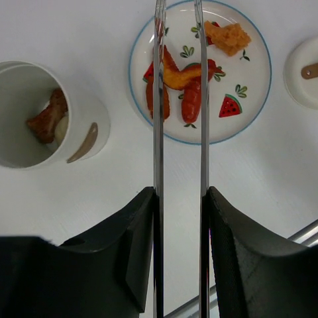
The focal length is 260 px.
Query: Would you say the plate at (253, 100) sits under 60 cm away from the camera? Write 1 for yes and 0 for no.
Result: 1
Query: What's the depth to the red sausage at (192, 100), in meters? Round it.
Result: 0.36 m
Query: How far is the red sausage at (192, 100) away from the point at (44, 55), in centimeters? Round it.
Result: 23 cm
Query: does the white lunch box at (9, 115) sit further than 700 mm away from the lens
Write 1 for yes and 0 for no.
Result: 0
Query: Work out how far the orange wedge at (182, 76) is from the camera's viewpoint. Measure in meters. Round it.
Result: 0.35 m
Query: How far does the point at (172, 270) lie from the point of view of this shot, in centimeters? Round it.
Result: 41 cm
